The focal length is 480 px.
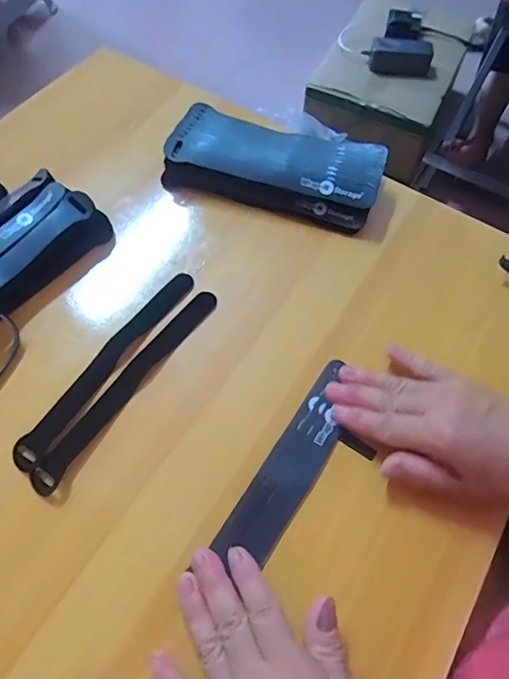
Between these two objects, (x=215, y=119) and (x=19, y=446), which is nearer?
(x=19, y=446)

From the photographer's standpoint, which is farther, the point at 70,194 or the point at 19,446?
the point at 70,194

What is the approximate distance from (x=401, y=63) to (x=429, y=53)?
0.06 meters

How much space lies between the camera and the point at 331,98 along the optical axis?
1008 mm

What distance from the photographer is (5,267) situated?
0.38 meters

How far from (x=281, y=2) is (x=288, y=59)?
222 millimetres

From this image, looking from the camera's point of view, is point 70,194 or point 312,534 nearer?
point 312,534

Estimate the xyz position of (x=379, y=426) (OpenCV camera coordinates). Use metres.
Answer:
(0.087, 0.060, 0.344)

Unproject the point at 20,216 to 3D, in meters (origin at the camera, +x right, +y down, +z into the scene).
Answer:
(-0.198, -0.105, 0.397)

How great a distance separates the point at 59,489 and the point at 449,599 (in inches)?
10.74

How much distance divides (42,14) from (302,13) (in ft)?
2.73

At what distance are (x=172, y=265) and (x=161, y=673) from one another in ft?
0.96

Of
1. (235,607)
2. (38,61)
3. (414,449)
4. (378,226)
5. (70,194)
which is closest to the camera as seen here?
(235,607)

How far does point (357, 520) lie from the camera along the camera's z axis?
0.36m

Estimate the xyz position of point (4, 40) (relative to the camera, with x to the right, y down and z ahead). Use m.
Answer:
(-0.729, -0.871, 1.327)

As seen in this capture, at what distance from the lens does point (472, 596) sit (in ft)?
1.08

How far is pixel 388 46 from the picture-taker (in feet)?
3.35

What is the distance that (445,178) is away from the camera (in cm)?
105.0

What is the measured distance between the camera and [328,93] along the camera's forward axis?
1008 millimetres

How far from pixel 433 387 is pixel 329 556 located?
0.14 metres

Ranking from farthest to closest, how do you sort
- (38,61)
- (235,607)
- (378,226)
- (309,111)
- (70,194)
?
(38,61), (309,111), (378,226), (70,194), (235,607)

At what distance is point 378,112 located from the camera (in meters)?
0.99

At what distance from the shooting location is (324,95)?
1010 mm
